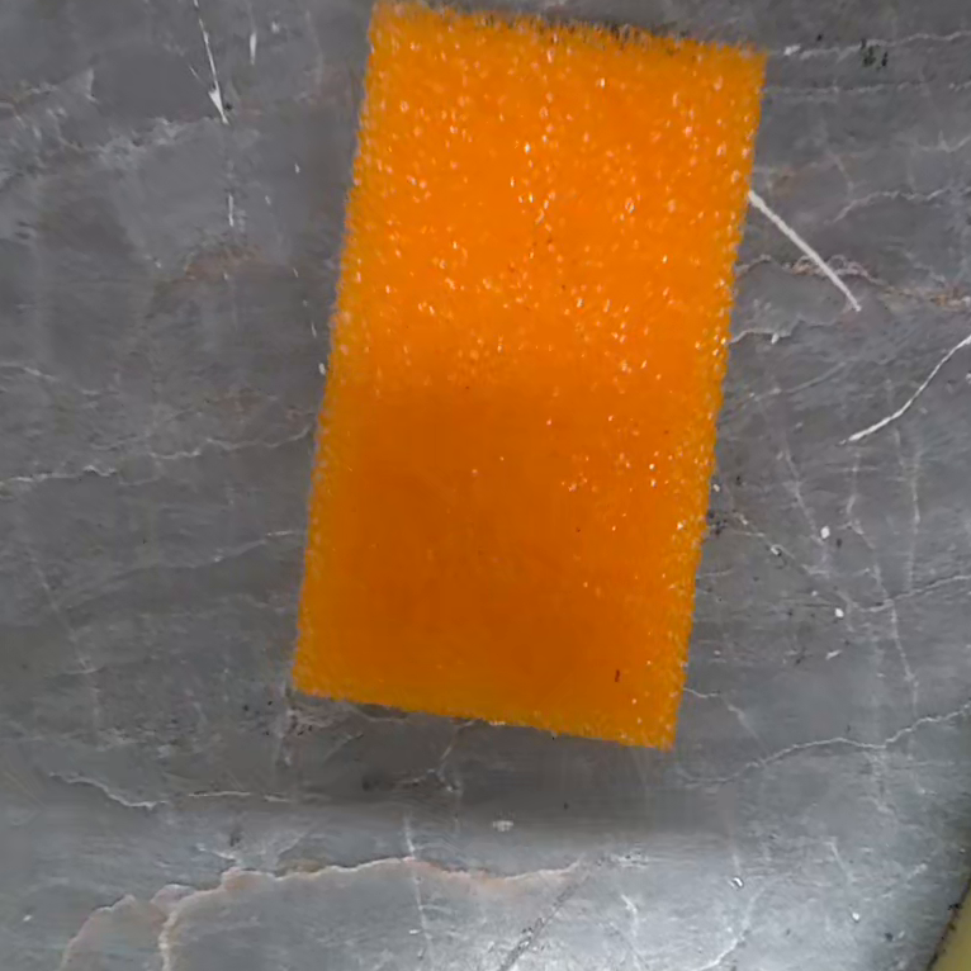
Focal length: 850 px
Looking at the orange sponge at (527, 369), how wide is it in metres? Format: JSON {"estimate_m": 0.068}
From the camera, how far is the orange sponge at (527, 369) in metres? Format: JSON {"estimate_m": 0.147}
